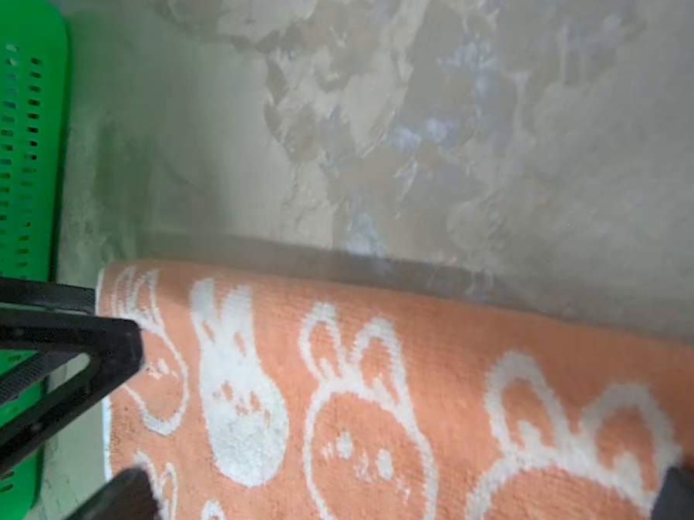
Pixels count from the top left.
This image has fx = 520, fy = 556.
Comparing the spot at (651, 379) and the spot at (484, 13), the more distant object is the spot at (484, 13).
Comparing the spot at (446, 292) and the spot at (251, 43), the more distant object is the spot at (251, 43).
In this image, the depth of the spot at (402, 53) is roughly 6 inches.
